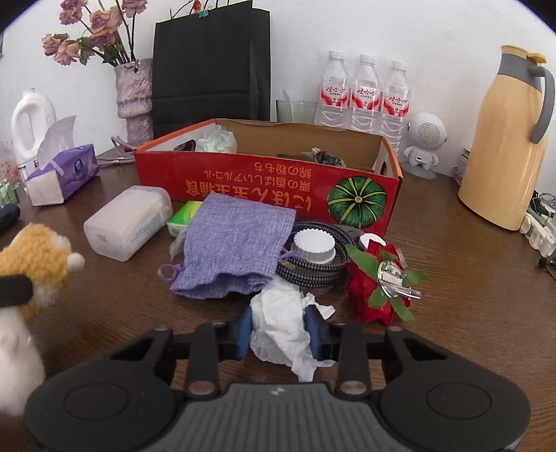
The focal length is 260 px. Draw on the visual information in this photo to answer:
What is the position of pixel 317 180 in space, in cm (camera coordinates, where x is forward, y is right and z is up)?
(24.1, 3.6, 6.8)

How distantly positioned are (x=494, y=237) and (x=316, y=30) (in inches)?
20.21

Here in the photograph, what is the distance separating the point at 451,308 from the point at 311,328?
0.153 metres

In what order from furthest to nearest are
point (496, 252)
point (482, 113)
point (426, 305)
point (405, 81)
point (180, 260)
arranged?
point (405, 81) → point (482, 113) → point (496, 252) → point (180, 260) → point (426, 305)

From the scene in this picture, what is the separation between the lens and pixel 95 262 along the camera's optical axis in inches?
8.48

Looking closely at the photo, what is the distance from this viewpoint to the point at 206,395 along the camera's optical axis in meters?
0.053

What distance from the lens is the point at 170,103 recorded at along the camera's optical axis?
18.11 inches

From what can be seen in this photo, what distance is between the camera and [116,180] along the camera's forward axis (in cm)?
38.7

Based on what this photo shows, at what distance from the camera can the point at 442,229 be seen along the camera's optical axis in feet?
0.940

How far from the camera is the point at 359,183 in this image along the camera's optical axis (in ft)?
0.755

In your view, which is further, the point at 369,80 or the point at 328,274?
the point at 369,80

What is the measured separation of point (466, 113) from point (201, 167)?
21.60 inches

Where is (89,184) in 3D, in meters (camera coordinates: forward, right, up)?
(0.384, -0.362, 0.126)

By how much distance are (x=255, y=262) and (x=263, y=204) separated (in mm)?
85

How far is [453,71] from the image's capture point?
1.144 ft

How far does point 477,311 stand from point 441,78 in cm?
48.4

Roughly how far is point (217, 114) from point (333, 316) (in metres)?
0.451

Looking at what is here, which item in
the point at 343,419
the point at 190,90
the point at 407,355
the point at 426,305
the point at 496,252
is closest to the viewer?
the point at 343,419

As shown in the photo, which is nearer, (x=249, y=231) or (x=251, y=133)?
(x=249, y=231)

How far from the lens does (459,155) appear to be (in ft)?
1.480

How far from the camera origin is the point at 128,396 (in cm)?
4.6

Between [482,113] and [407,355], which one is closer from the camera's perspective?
[407,355]

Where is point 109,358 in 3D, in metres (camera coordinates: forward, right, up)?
(0.060, -0.051, -0.033)
